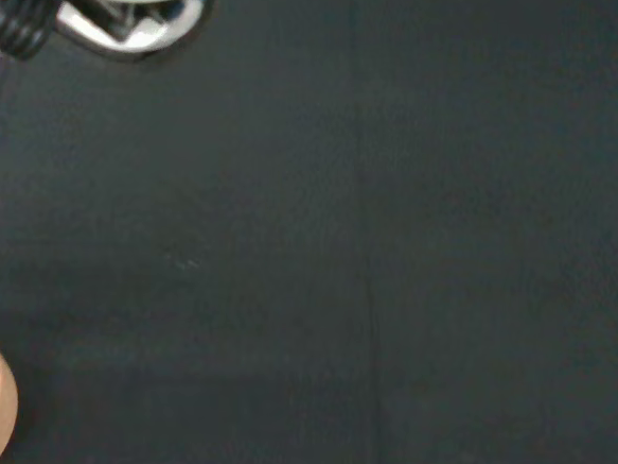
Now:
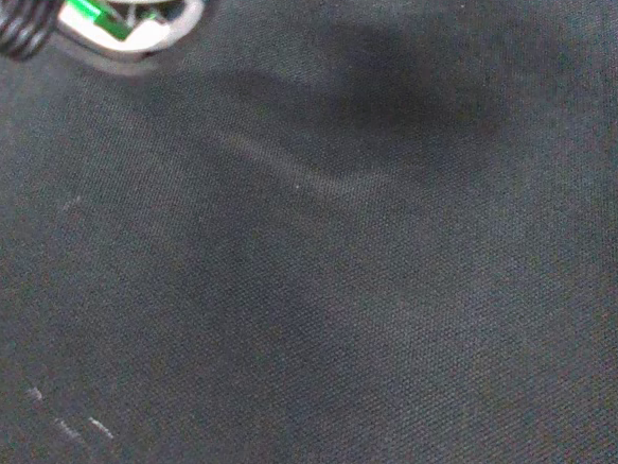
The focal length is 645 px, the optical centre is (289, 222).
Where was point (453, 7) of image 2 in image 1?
[303, 108]
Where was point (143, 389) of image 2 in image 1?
[207, 251]
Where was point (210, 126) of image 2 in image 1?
[212, 160]
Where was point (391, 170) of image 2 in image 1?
[286, 171]
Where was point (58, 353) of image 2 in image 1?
[172, 242]
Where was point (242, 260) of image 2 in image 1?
[234, 207]
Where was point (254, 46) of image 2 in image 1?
[224, 127]
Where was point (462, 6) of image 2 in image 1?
[306, 107]
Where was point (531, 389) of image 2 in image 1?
[342, 238]
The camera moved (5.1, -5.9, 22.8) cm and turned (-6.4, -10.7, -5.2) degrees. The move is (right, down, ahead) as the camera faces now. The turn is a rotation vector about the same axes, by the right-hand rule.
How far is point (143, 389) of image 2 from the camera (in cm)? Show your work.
In image 1: (207, 251)
Lens distortion: small
With the camera's turn undone = (207, 251) rotated by (6.4, 10.7, 5.2) degrees = (329, 177)
Disparity in y = 177 - 389 = -212 px
Pixels from centre = 177 - 222 = -45 px
Depth = (focal length · move down - pixels from centre · move ahead) / disparity = (645 · (-5.9) - (-45) · 22.8) / (-212) = (-3805.5 - (-1026)) / (-212) = -2779.5 / (-212) = 13.1 cm
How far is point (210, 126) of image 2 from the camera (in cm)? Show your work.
In image 1: (212, 160)
Lens distortion: small
With the camera's turn undone = (212, 160) rotated by (6.4, 10.7, 5.2) degrees = (342, 85)
Disparity in x = 342 - 210 = 132 px
Pixels from centre = 342 - 289 = 53 px
Depth = (focal length · move right - pixels from centre · move ahead) / disparity = (645 · 5.1 - 53 · 22.8) / 132 = (3289.5 - 1208.4) / 132 = 2081.1 / 132 = 15.8 cm
